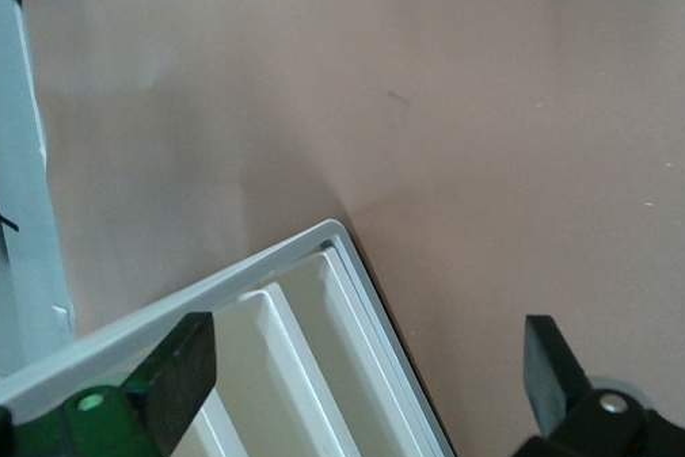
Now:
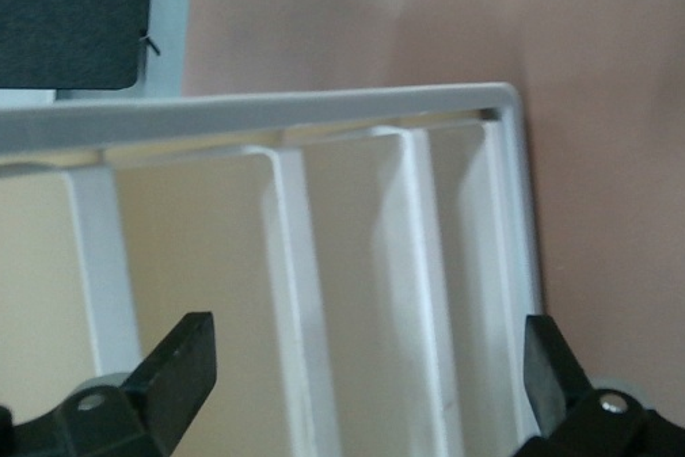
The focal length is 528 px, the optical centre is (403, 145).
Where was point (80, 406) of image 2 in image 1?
on the gripper
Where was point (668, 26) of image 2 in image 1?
[415, 154]
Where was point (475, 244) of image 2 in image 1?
[348, 339]
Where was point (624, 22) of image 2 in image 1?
[390, 156]
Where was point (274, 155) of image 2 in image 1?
hidden
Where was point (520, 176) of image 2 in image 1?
[362, 279]
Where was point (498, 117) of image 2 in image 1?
[332, 244]
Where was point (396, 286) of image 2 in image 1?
[297, 397]
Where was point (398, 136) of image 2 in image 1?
[261, 294]
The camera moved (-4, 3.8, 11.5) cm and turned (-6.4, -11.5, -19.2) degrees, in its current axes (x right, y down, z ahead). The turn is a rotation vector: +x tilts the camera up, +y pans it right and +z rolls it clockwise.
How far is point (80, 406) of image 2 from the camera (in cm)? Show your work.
Same point in image 1: it moves with the camera, so can't triangulate
Depth by eye ≈ 10.2 cm
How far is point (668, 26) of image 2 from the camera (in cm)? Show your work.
Same point in image 1: (415, 154)
Lens distortion: small
Without the rotation = (415, 154) rotated by (6.4, 11.5, 19.2) degrees = (528, 117)
Parallax in x = 528 - 668 = -140 px
Pixels from centre = 528 - 403 = 125 px
Depth = (focal length × move right - pixels from centre × move ahead) / parallax = (528 × (-4) - 125 × 11.5) / (-140) = (-2112 - 1437.5) / (-140) = -3549.5 / (-140) = 25.4 cm
